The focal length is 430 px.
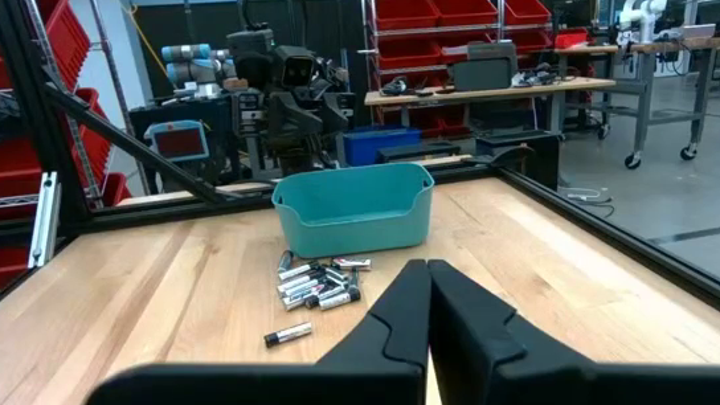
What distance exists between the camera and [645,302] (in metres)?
0.384

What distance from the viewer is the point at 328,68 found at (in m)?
0.655

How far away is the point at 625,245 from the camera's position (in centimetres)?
47.7

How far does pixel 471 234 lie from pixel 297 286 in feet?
0.799

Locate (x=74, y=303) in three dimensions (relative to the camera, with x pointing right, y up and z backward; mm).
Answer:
(-323, -115, -505)

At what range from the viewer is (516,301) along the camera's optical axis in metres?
0.410

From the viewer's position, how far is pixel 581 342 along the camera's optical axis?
34.4 cm

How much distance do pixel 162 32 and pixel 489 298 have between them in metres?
4.724

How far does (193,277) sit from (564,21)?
4.510 metres

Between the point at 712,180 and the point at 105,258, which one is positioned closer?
the point at 105,258

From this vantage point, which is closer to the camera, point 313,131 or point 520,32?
point 313,131

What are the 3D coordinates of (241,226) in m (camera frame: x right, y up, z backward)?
(-0.184, -0.038, -0.684)

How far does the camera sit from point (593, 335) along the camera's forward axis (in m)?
0.350

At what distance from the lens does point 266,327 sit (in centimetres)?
41.9

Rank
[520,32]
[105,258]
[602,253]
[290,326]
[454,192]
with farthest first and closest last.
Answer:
1. [520,32]
2. [454,192]
3. [105,258]
4. [602,253]
5. [290,326]

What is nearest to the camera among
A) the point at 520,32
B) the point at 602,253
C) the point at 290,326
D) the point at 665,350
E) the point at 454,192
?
the point at 665,350

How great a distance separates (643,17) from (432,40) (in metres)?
1.645

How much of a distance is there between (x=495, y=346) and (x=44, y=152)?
80.5 cm

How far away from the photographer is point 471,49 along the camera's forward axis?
3.200m

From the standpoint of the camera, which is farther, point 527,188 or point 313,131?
point 527,188

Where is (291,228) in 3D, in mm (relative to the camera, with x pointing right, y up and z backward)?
(-82, -32, -533)

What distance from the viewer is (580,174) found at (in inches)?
140.52

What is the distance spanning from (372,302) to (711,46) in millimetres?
4293
